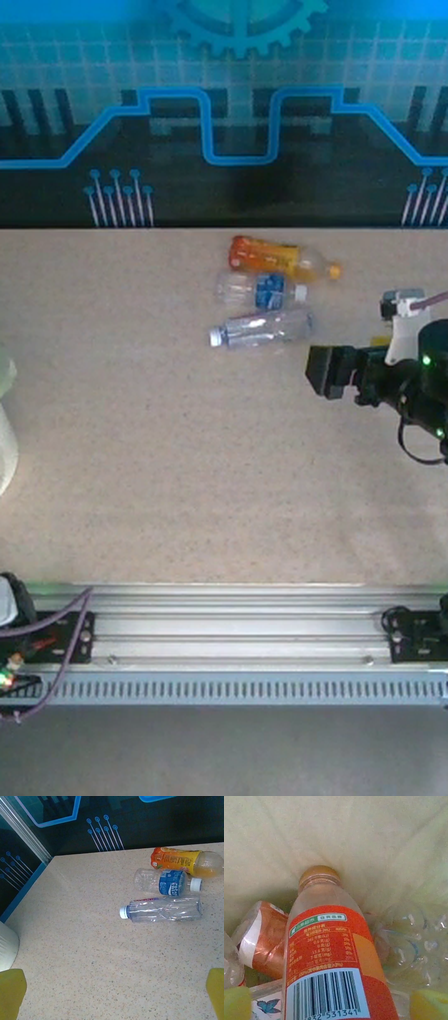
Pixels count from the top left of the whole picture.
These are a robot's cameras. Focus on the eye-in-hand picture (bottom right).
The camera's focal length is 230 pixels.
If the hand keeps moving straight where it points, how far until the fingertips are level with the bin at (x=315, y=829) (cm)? 10.0 cm
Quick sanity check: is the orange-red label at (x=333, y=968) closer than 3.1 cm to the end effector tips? Yes
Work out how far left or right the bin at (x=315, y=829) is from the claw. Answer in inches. Left: 0.4 in
